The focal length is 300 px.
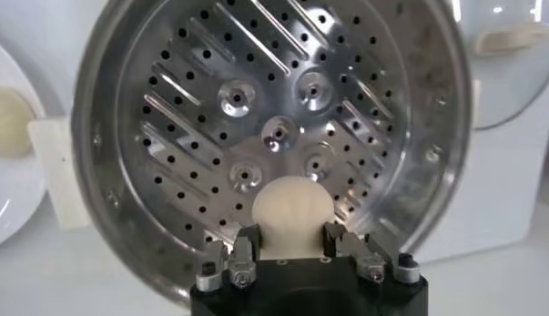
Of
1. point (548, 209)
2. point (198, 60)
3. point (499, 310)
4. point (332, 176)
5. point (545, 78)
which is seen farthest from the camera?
point (548, 209)

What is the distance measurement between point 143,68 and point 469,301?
56.7 cm

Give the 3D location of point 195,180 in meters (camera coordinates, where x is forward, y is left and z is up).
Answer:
(0.285, 0.075, -0.022)

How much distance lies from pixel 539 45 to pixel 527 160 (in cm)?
20.6

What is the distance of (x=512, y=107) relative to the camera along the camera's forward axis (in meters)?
0.502

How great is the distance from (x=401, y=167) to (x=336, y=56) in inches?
5.46

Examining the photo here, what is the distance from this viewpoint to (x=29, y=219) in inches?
15.58

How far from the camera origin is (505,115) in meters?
0.504

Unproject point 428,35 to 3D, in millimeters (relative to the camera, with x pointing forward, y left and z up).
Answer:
(242, -125, 100)

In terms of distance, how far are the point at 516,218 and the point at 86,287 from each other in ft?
2.565

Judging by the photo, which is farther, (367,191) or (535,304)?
(535,304)

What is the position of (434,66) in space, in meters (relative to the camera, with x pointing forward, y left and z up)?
(0.259, -0.139, 0.080)

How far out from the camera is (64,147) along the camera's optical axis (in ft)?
0.666

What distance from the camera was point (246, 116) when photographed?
0.279m

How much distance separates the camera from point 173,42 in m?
0.245

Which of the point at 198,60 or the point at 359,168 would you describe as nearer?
the point at 198,60

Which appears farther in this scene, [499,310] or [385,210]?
[499,310]

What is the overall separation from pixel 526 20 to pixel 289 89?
45.1cm

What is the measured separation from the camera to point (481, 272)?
53.1 cm

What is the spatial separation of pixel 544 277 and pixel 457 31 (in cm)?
53.1

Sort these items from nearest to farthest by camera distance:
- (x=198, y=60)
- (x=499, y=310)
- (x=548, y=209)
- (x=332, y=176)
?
(x=198, y=60), (x=332, y=176), (x=499, y=310), (x=548, y=209)

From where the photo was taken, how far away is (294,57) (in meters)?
0.273

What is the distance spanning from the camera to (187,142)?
0.273 meters
